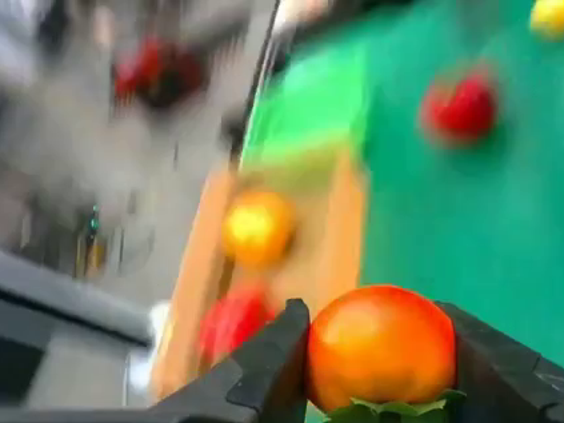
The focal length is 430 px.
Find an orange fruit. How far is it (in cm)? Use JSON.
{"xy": [262, 215], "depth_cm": 44.0}
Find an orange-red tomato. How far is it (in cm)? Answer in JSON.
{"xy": [383, 335], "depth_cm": 8.1}
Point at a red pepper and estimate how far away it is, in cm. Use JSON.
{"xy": [238, 318], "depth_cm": 38.4}
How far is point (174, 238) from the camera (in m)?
2.16
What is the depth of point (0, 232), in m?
3.04
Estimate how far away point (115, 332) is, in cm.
169.8
